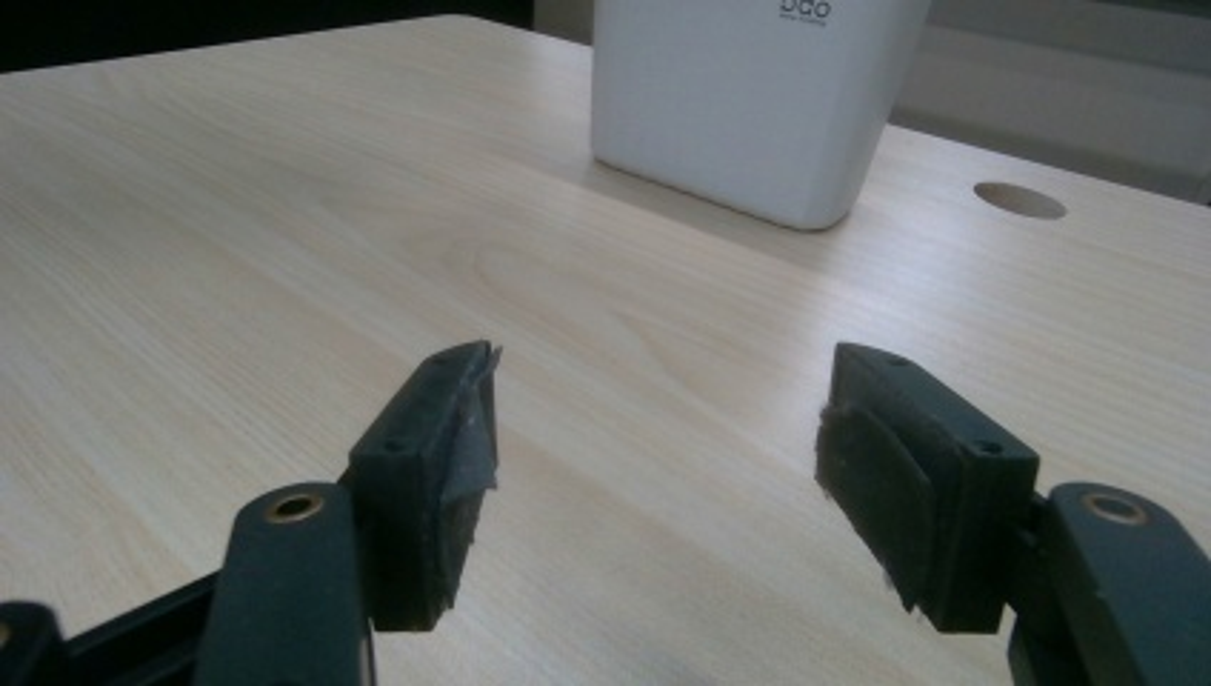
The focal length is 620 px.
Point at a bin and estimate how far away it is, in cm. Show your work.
Location: (744, 98)
Endpoints: (592, 115), (886, 115)
Span in the image = 886 − 592 = 294 px
Real span ≈ 14.3 cm
Distance = focal length × real span ÷ span in the image = 620 × 14.3 ÷ 294 = 30.2 cm
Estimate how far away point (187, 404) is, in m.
0.181
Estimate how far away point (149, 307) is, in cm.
21.6
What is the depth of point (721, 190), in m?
0.307
